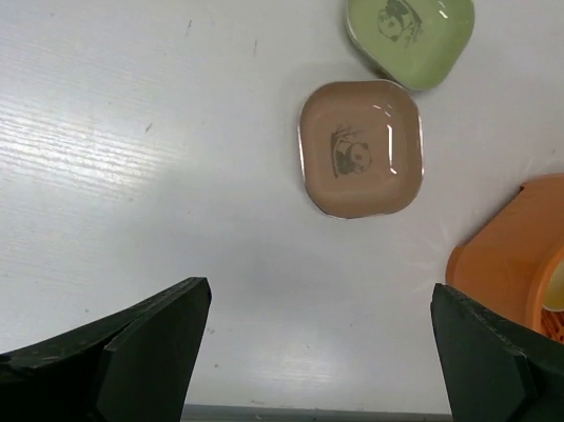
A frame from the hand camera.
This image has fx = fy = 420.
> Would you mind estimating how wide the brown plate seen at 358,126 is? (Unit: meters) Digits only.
0.139
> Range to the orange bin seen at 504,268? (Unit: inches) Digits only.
17.3
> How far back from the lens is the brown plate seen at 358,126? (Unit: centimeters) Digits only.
46.8
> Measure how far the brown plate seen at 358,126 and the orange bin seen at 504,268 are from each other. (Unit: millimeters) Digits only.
223
